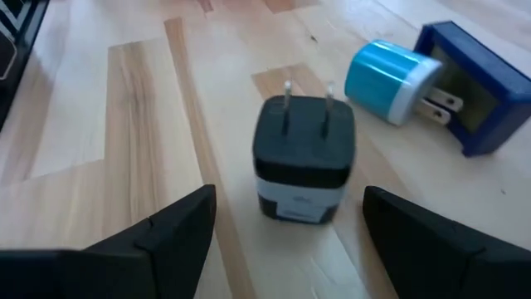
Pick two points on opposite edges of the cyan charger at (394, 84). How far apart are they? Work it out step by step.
Physical size ≈ 5.2 cm
Endpoints: (349, 67), (458, 108)
Apparent size = sqrt((458 - 349)^2 + (108 - 67)^2) = 116 px
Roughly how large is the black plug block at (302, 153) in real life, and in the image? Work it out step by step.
Physical size ≈ 4.5 cm
Endpoints: (288, 220), (315, 97)
Apparent size = sqrt((315 - 288)^2 + (220 - 97)^2) = 126 px
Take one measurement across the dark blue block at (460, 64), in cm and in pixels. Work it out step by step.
Physical size ≈ 6.2 cm
Endpoints: (432, 23), (510, 136)
Apparent size = sqrt((510 - 432)^2 + (136 - 23)^2) = 137 px
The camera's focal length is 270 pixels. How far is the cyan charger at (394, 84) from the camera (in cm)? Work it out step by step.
Distance from the camera = focal length * physical size / apparent size = 270 * 5.2 / 116 = 12.1 cm
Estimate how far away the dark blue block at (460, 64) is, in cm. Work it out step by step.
Distance from the camera = focal length * physical size / apparent size = 270 * 6.2 / 137 = 12.2 cm
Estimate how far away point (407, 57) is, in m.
0.118
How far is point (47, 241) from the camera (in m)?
0.104
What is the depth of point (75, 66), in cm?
17.7
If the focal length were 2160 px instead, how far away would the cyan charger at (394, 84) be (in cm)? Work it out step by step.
Distance from the camera = focal length * physical size / apparent size = 2160 * 5.2 / 116 = 96.8 cm
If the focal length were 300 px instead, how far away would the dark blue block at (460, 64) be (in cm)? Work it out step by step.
Distance from the camera = focal length * physical size / apparent size = 300 * 6.2 / 137 = 13.6 cm
